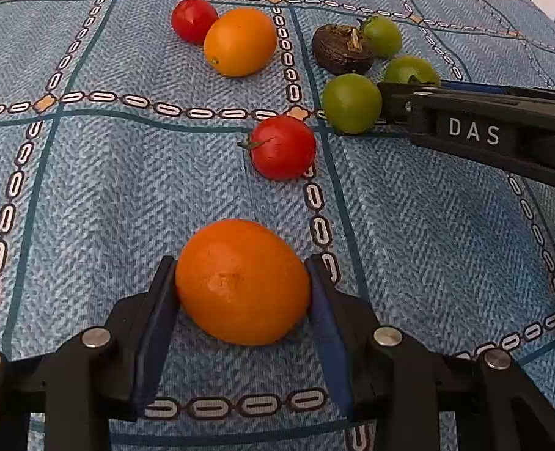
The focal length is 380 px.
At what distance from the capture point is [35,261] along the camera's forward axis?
0.113 meters

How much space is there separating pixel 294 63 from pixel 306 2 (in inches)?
3.41

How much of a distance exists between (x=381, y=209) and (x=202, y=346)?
9.3 centimetres

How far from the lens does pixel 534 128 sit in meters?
0.084

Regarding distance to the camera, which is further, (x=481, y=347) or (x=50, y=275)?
(x=481, y=347)

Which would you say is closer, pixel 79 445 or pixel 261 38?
pixel 79 445

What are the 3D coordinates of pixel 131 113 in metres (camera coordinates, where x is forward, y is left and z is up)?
(0.156, 0.066, 0.050)

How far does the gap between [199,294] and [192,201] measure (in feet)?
0.168

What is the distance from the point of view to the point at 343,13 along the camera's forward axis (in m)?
0.249

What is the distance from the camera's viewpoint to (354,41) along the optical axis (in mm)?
190

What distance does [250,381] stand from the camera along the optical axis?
0.115 metres

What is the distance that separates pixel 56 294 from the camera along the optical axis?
11.0cm

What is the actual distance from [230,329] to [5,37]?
0.222 m

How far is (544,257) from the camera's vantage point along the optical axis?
162 millimetres

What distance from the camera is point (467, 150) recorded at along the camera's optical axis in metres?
0.106

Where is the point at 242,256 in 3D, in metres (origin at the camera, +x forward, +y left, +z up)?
(0.103, 0.009, -0.009)

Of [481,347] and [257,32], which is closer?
[481,347]
